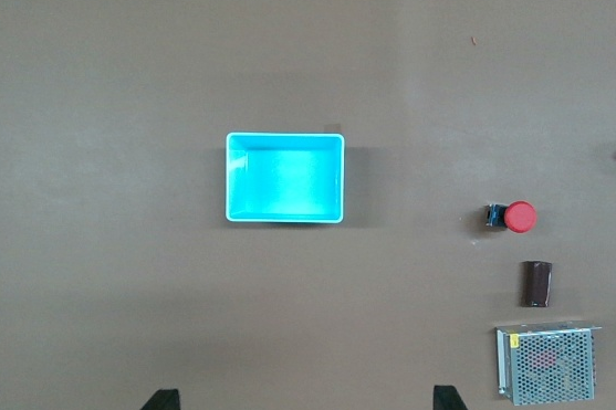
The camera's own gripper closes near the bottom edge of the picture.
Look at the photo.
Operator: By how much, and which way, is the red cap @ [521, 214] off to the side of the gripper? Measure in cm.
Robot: 23.1 centimetres to the right
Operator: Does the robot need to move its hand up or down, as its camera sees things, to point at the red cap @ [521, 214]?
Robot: Up
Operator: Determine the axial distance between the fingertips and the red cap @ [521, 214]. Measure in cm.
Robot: 35.4 centimetres
